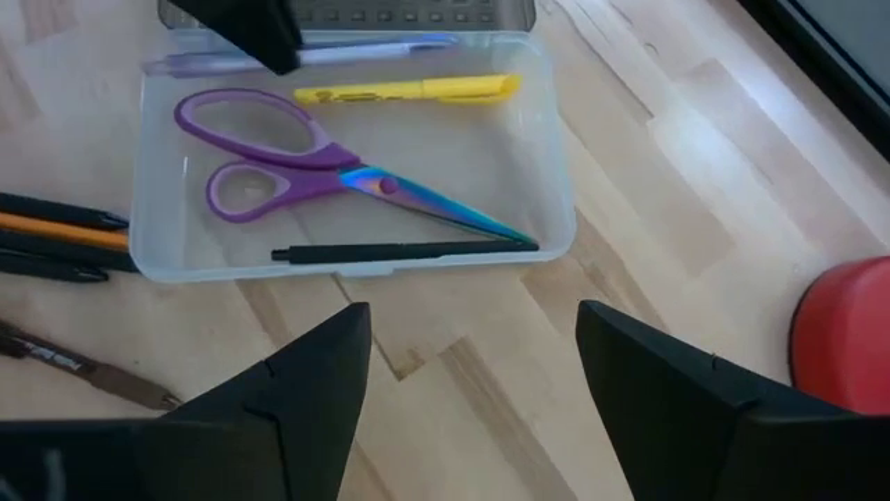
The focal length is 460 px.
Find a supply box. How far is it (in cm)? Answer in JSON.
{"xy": [558, 209], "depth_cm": 24.9}
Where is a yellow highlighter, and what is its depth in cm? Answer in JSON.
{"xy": [405, 91], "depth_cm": 26.6}
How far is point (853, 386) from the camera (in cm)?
23.5
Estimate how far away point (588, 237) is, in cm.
27.0
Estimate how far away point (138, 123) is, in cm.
26.1
